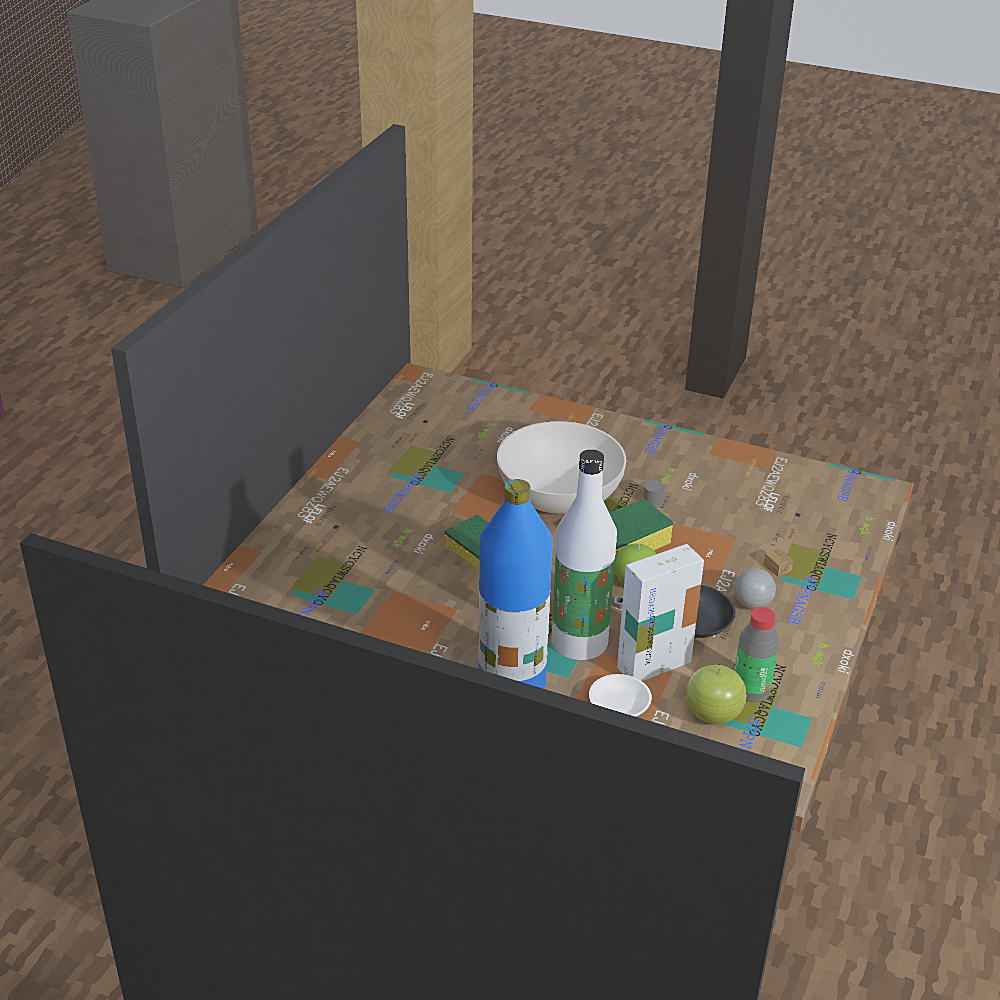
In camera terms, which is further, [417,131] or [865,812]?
[417,131]

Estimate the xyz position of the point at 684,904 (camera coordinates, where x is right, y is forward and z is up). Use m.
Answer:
(0.195, 1.550, -0.429)

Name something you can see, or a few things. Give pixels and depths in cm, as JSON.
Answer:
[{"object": "block", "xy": [778, 562], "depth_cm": 207.1}, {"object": "box", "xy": [659, 612], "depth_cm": 184.1}]

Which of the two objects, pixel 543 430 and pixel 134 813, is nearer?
pixel 134 813

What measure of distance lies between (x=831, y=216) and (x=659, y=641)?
3.386 meters

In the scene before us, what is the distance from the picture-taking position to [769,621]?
180.7cm

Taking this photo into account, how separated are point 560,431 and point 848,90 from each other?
13.523 ft

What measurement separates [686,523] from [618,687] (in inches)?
14.95

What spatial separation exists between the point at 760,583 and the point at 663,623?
0.199m

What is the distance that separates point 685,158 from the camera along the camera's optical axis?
5297 mm

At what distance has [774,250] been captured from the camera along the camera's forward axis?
4.719 meters

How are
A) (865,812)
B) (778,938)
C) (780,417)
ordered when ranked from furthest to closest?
(780,417) → (865,812) → (778,938)

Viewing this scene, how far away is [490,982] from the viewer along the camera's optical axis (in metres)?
1.771

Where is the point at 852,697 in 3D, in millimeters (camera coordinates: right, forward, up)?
(739, 3067, -414)

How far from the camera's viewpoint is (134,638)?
5.489 feet

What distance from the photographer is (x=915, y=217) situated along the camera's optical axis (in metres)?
4.933

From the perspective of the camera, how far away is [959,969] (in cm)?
253.1

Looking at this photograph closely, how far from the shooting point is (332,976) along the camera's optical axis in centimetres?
190.6
